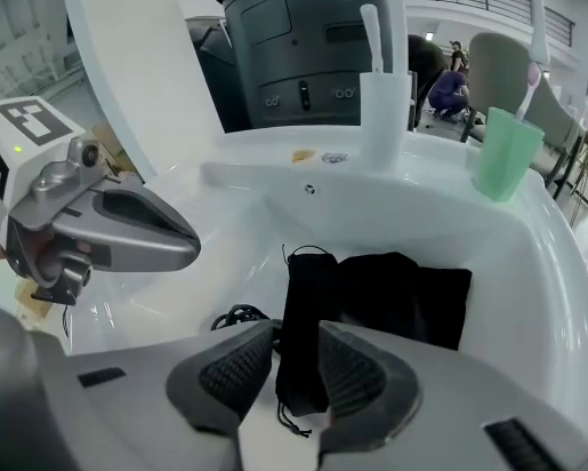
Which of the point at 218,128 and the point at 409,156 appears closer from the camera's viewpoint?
the point at 409,156

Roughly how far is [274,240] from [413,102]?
1.318 metres

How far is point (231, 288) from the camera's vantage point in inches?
10.55

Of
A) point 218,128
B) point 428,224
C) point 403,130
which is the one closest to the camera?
point 403,130

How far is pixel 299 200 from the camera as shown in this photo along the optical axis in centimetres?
27.8

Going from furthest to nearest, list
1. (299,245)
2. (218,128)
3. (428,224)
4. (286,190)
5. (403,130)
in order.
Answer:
(218,128)
(299,245)
(286,190)
(428,224)
(403,130)

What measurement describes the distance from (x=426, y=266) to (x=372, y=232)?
0.097 m

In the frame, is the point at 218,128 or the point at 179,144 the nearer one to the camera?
the point at 179,144

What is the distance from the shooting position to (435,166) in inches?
7.18

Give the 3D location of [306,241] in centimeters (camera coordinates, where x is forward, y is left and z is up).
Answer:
(31.3, -2.3, -1.2)

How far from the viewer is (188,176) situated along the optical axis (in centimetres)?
34.6

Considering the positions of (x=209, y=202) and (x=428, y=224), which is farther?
(x=209, y=202)

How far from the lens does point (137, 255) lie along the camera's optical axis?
9.2 centimetres

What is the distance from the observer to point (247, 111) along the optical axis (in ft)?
1.787

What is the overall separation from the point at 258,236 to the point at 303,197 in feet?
0.357

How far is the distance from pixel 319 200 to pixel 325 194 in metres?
0.016

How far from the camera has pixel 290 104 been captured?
1.491 feet

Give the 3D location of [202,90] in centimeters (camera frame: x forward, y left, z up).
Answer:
(34.2, 24.1, 38.2)

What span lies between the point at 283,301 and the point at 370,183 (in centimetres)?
20.7

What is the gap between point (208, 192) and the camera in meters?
0.348

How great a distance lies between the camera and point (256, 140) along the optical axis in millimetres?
344

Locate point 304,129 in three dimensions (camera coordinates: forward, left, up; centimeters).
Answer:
(28.6, -1.9, 19.4)

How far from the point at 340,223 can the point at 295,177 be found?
0.328ft
